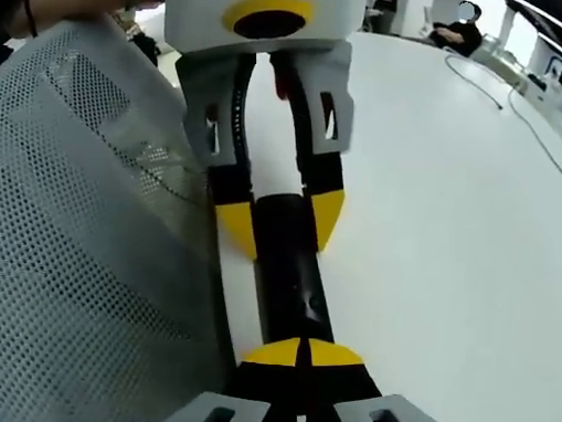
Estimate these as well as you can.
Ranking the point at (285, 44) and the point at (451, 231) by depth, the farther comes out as the point at (451, 231).
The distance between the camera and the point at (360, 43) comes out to 488 mm.
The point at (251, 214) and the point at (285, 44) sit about 94 mm from each other.
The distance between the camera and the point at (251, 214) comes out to 136 mm.
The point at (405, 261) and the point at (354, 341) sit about 73 mm from each other.
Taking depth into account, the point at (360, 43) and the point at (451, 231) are 577 mm apart.
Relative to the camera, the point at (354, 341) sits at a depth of 128 mm.
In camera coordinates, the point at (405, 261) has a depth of 157 mm.
